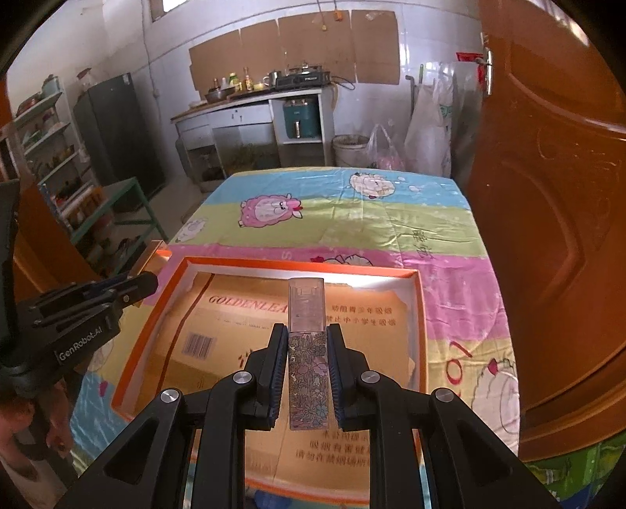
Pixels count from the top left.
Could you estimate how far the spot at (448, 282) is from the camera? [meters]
About 0.265 meters

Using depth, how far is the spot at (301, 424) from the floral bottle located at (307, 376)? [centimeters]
About 2.3 centimeters

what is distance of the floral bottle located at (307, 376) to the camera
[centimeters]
About 10.3 centimeters

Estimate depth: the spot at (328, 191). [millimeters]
About 435 millimeters

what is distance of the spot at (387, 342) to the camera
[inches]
About 8.7 inches

